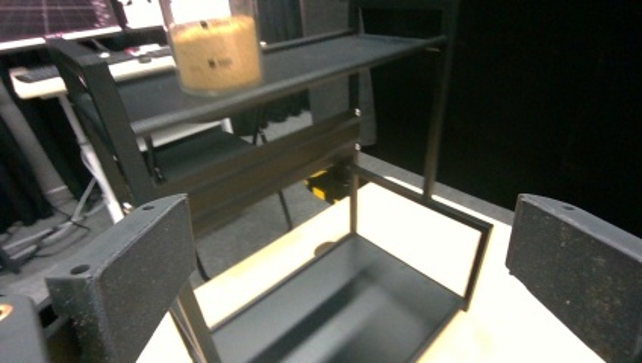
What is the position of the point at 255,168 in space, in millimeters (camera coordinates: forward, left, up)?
(317, 64, 13)

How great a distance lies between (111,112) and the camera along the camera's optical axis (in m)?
0.170

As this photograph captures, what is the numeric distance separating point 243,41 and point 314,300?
31.6cm

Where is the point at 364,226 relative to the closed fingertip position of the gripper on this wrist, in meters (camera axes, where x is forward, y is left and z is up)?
(0.420, -0.060, -0.064)

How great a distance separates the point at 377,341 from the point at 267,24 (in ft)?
8.037

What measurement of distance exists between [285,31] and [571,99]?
2.050 metres

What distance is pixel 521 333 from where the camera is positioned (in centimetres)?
35.8

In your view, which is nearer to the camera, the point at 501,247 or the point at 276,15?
the point at 501,247

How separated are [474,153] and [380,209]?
0.807 meters

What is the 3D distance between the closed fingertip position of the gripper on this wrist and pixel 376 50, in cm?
20.4

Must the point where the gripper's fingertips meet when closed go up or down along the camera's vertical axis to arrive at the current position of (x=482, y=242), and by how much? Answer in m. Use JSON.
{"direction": "down", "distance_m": 0.056}

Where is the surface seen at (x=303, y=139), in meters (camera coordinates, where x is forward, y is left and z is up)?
(0.352, 0.019, 0.045)

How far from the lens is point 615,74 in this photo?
32.73 inches

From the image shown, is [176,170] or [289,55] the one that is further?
[176,170]

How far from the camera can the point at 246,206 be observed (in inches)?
12.84

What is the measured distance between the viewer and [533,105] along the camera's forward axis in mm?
997

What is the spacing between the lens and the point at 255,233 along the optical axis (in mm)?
1567

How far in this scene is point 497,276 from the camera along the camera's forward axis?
1.403ft

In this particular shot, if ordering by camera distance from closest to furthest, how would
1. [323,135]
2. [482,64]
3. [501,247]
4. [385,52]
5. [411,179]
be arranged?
1. [385,52]
2. [323,135]
3. [501,247]
4. [482,64]
5. [411,179]

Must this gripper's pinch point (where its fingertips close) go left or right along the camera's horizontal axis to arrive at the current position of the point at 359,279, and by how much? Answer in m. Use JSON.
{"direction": "right", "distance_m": 0.041}

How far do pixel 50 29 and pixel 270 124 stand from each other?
1.390 m

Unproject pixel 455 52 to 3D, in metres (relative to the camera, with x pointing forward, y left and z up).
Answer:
(1.120, -0.458, 0.445)

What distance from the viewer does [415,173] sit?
57.65 inches

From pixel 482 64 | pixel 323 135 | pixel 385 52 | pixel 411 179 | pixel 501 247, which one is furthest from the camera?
pixel 411 179

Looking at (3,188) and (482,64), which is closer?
(482,64)

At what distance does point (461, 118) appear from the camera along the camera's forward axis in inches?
47.21

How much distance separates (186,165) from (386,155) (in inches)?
34.94
